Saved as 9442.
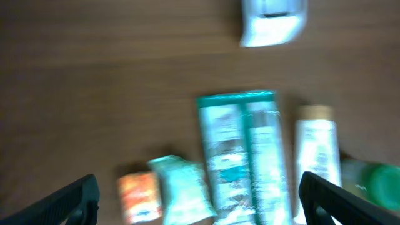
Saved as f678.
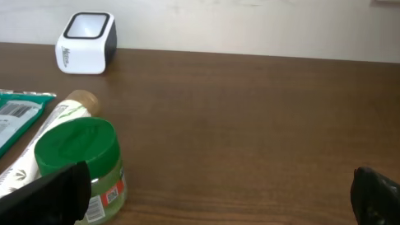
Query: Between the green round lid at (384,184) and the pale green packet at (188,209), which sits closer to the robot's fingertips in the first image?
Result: pale green packet
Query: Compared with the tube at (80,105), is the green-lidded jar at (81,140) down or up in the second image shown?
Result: down
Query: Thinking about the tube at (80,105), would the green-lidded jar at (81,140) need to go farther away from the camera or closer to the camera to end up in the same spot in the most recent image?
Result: farther
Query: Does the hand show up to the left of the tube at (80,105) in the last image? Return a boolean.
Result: False
